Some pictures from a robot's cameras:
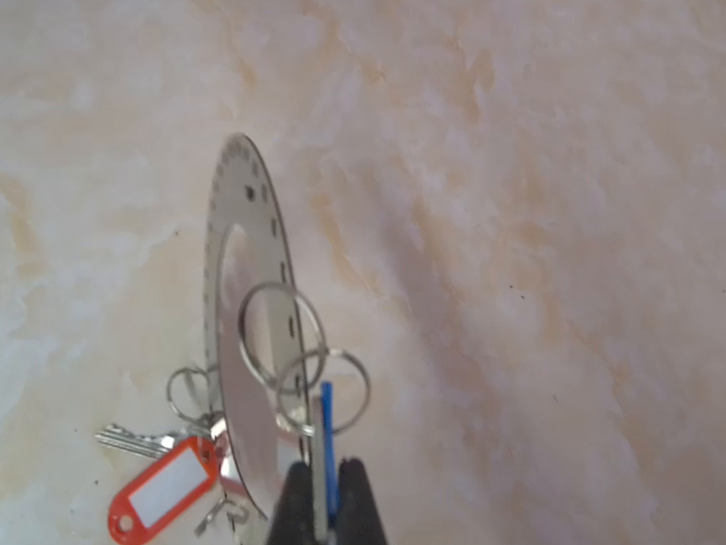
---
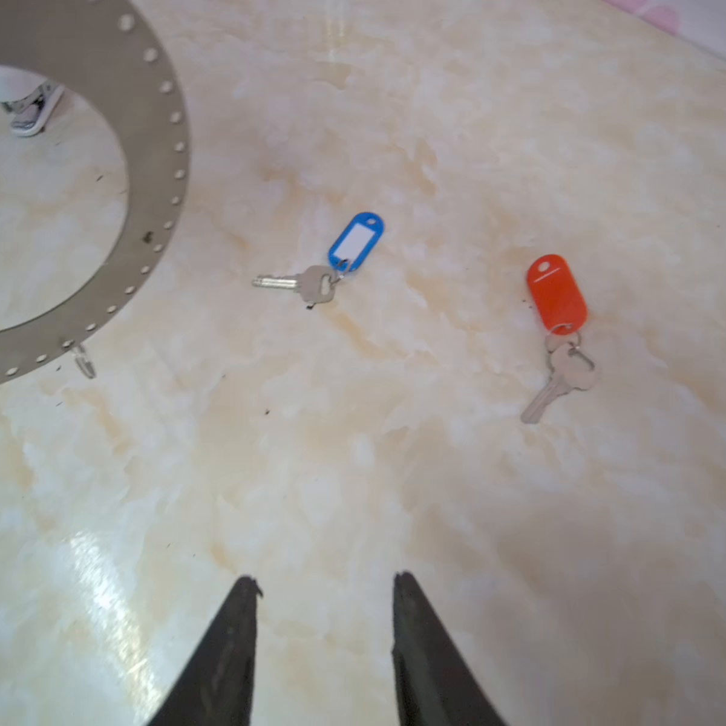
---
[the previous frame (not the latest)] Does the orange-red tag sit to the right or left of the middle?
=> Left.
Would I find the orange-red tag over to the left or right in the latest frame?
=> Right.
